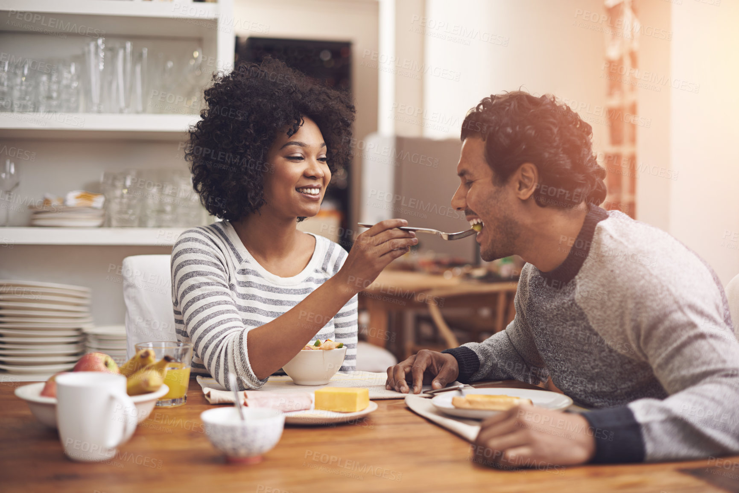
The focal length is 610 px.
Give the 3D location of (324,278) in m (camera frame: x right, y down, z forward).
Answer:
(-0.13, 0.09, 1.70)

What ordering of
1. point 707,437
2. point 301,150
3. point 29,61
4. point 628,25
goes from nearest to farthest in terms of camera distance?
point 707,437
point 301,150
point 29,61
point 628,25

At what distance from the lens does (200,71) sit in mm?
2316

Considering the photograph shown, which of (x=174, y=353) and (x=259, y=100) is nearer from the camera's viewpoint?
(x=174, y=353)

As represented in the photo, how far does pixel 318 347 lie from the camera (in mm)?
1312

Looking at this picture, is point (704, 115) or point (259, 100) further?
point (704, 115)

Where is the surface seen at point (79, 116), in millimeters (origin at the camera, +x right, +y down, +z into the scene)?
(-1046, -469, 2195)

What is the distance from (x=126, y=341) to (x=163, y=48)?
1.20 metres

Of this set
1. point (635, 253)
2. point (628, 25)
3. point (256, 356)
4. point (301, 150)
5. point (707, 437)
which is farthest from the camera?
point (628, 25)

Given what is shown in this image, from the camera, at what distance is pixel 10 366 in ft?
7.01

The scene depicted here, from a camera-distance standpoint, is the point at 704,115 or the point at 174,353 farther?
the point at 704,115

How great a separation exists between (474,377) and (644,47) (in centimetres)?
241

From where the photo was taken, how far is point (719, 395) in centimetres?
85

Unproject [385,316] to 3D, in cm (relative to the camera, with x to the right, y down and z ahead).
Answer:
(10, 44, 381)

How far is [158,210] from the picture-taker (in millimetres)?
2293

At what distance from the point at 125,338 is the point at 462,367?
4.30ft

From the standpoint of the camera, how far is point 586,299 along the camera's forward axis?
1.10 m

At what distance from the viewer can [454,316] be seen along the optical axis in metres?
4.53

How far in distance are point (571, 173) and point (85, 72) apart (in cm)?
191

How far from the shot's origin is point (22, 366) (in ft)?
7.01

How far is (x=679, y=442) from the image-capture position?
851mm

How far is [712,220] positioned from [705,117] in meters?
0.46

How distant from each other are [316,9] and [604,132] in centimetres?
350
